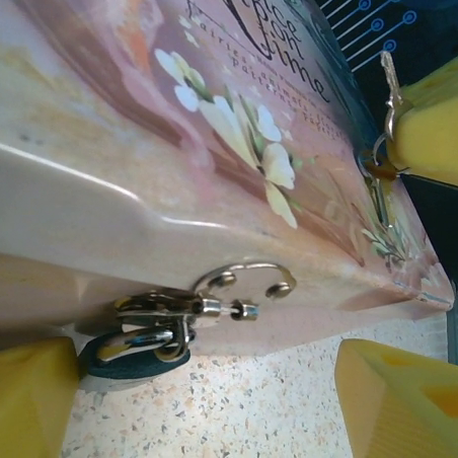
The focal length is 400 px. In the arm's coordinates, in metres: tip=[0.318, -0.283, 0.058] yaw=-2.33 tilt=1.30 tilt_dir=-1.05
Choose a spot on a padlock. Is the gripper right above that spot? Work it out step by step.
Padlock: at (135, 345)
Spot straight below the gripper: (100, 395)
Offset right in the image ≈ -0.018 m (as if seen from straight overhead; perspective puts the point's pixel right of the landing spot)
Offset up in the image ≈ -0.001 m
Image right, in the arm's axes = (cos(yaw), sin(yaw)) = (cos(-2.33), sin(-2.33)) = (-0.688, -0.725)
Image up, in the arm's axes = (-sin(yaw), cos(yaw)) = (0.725, -0.688)
Move = offset right × image right + offset up × image up = -0.018 × (-0.688, -0.725) + (-0.001) × (0.725, -0.688) = (0.012, 0.014) m
Target = tip + move = (0.318, -0.283) + (0.012, 0.014) = (0.330, -0.269) m
Distance to move = √(0.012² + 0.014²) = 0.018 m
Lined up (within 0.02 m)? 0.018 < 0.02, so yes
